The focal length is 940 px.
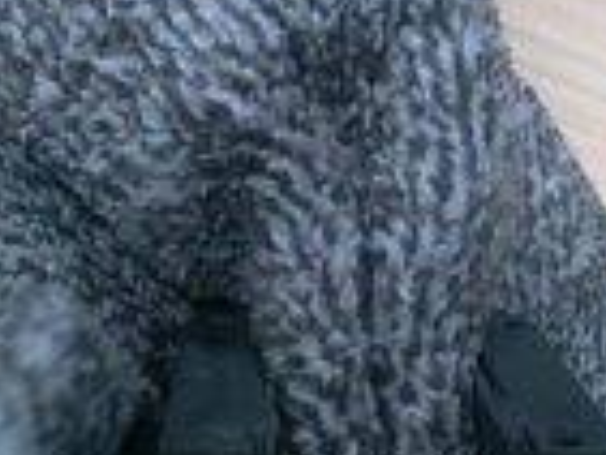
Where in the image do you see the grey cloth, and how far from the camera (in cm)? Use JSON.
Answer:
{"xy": [225, 75], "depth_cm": 8.4}

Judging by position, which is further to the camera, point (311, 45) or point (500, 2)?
point (500, 2)

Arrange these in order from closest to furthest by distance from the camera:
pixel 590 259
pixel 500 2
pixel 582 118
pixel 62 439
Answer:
pixel 62 439 < pixel 590 259 < pixel 582 118 < pixel 500 2

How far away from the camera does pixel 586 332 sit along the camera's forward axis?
110 millimetres

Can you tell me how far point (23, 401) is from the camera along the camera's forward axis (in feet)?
0.263

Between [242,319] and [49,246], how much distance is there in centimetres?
2.0

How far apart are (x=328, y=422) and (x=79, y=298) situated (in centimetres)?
2.8

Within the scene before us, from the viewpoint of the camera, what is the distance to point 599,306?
112 millimetres

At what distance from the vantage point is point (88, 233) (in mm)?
91

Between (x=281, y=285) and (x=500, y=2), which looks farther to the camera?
(x=500, y=2)

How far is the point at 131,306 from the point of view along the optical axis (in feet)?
0.302

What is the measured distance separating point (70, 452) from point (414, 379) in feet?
0.103

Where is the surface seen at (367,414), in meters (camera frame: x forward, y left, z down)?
(0.082, -0.006, 0.017)

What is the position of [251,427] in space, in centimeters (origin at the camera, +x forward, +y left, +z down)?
(7.4, 0.4, 1.6)

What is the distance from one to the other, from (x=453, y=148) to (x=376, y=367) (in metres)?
0.021

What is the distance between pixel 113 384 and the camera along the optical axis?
87mm

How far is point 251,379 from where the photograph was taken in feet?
0.267

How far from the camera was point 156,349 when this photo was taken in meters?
0.093
